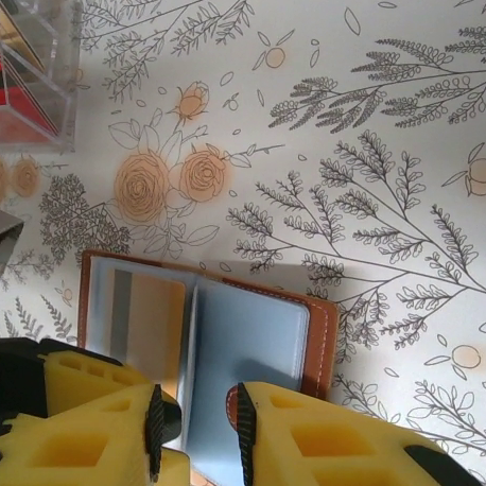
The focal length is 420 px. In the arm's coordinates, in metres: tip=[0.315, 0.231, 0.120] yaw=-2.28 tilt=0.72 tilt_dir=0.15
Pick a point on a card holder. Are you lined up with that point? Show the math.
Card holder: at (261, 345)
Spot straight below the gripper: (318, 332)
Offset right in the image ~ -0.025 m
Offset up in the image ~ -0.008 m
Image right, in the arm's axes = (cos(yaw), sin(yaw)) = (cos(-2.28), sin(-2.28)) = (-0.651, -0.759)
Image up, in the arm's axes = (-sin(yaw), cos(yaw)) = (0.759, -0.651)
Move = offset right * image right + offset up * image up = -0.025 * (-0.651, -0.759) + (-0.008) * (0.759, -0.651) = (0.010, 0.024) m
Target = tip + move = (0.315, 0.231) + (0.010, 0.024) = (0.325, 0.255) m
Distance to move = sqrt(0.010**2 + 0.024**2) = 0.026 m
Lined up (within 0.02 m)? 0.026 >= 0.02, so no
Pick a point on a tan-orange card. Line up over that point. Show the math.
Tan-orange card: at (153, 320)
Spot straight below the gripper: (318, 332)
Offset right in the image ~ -0.089 m
Offset up in the image ~ -0.004 m
Image right, in the arm's axes = (cos(yaw), sin(yaw)) = (cos(-2.28), sin(-2.28)) = (-0.651, -0.759)
Image up, in the arm's axes = (-sin(yaw), cos(yaw)) = (0.759, -0.651)
Move = offset right * image right + offset up * image up = -0.089 * (-0.651, -0.759) + (-0.004) * (0.759, -0.651) = (0.055, 0.070) m
Target = tip + move = (0.315, 0.231) + (0.055, 0.070) = (0.370, 0.301) m
Distance to move = sqrt(0.055**2 + 0.070**2) = 0.089 m
Lined up before the move (within 0.02 m)? 0.089 >= 0.02, so no
